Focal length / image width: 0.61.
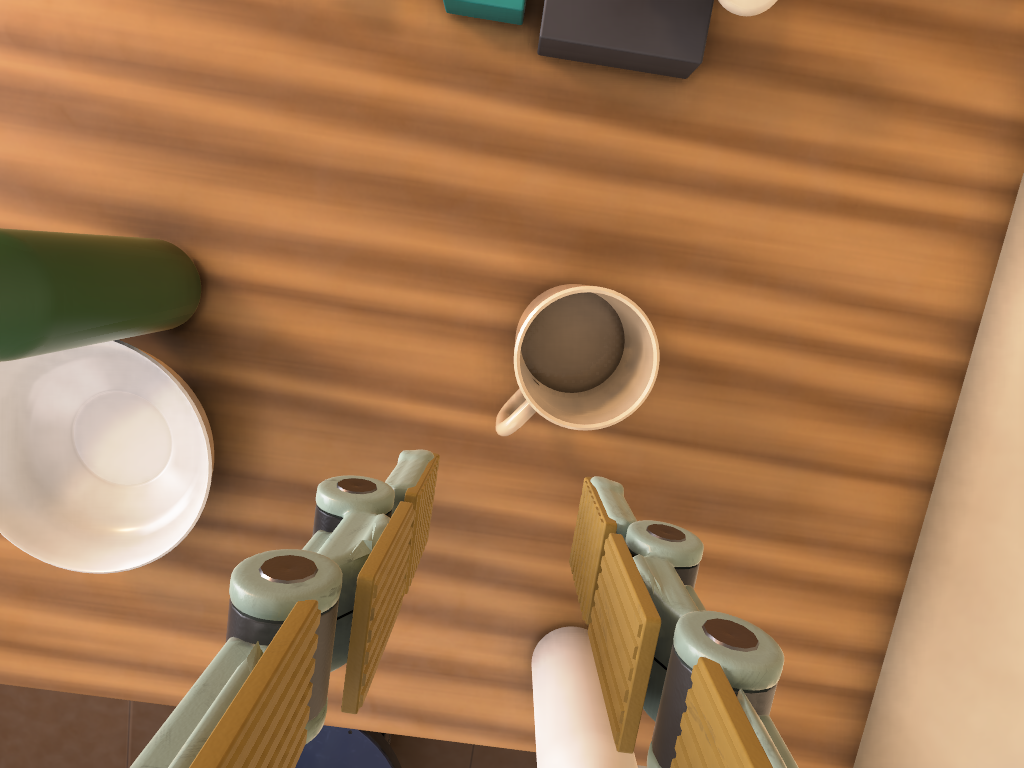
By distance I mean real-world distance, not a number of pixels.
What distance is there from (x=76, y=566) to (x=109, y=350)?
170 millimetres

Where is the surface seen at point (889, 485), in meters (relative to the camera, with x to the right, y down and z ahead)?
(0.322, 0.087, 0.544)

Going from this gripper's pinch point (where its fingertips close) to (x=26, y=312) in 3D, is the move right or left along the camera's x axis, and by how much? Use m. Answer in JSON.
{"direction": "left", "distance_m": 0.249}

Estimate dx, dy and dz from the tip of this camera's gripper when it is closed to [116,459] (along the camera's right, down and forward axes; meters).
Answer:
(-0.326, 0.015, 0.330)

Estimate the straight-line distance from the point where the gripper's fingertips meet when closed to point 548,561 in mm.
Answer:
374

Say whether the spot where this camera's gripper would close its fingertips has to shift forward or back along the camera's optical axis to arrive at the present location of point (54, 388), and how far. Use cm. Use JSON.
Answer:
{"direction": "forward", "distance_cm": 31.0}

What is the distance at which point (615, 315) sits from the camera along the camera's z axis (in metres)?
0.51

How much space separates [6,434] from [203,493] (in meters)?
0.17

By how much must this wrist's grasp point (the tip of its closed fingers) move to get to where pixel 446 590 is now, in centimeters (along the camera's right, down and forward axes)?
(-5.5, 13.4, 36.1)

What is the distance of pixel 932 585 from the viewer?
0.53 metres

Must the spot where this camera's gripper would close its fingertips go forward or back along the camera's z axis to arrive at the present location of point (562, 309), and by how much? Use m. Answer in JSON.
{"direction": "forward", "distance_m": 0.310}

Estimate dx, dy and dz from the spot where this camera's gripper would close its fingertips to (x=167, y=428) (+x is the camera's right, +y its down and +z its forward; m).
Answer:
(-0.281, -0.011, 0.326)

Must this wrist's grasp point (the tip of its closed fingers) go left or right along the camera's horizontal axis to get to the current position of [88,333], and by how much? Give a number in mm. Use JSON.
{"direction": "left", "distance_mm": 253}

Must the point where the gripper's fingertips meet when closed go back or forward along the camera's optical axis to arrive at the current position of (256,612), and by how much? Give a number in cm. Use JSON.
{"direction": "back", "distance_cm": 8.3}

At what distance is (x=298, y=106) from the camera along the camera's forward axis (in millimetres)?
486

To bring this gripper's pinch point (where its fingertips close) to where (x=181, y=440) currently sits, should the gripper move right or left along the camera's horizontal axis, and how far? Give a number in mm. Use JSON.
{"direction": "left", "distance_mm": 268}

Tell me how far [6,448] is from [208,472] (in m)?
0.17

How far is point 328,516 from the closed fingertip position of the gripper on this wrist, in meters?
0.06

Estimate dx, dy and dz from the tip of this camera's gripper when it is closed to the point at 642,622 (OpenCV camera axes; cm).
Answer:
(3.0, 0.2, -6.7)

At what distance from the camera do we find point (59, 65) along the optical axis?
0.48 meters
